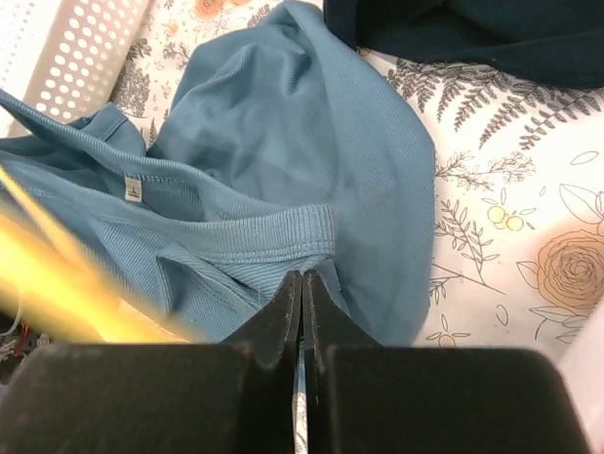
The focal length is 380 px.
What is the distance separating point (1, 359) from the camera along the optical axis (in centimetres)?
44.8

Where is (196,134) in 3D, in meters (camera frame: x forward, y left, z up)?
(0.282, 0.077, 0.068)

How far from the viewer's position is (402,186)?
210 mm

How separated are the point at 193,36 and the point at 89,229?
0.228 meters

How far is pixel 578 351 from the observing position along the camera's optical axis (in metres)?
0.102

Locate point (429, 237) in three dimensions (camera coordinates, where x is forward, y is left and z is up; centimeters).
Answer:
(20.7, -7.0, -0.6)

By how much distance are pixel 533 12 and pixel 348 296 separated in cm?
17.7

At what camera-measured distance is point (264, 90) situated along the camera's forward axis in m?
0.273

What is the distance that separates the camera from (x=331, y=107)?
23.8 cm

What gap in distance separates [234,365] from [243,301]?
0.173 meters

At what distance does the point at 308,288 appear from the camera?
0.121m

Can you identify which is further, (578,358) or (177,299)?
(177,299)

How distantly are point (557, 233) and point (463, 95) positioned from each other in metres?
0.096

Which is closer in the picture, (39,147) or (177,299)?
(177,299)

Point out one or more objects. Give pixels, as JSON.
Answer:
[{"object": "hanger", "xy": [62, 275]}]

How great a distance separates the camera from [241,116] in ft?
0.921

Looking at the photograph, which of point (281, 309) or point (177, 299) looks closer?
point (281, 309)

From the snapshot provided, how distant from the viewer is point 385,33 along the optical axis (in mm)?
247
